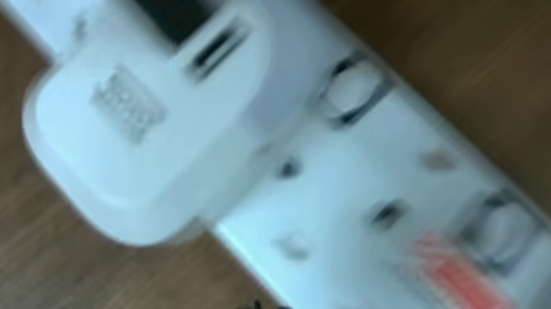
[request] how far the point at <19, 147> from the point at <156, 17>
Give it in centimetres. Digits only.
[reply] 8.8
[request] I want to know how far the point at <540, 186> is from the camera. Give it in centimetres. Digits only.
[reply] 15.7
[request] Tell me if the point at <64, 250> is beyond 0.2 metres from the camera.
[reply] no
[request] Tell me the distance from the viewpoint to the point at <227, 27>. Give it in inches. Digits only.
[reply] 4.3
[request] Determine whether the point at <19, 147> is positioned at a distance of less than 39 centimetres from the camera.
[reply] yes
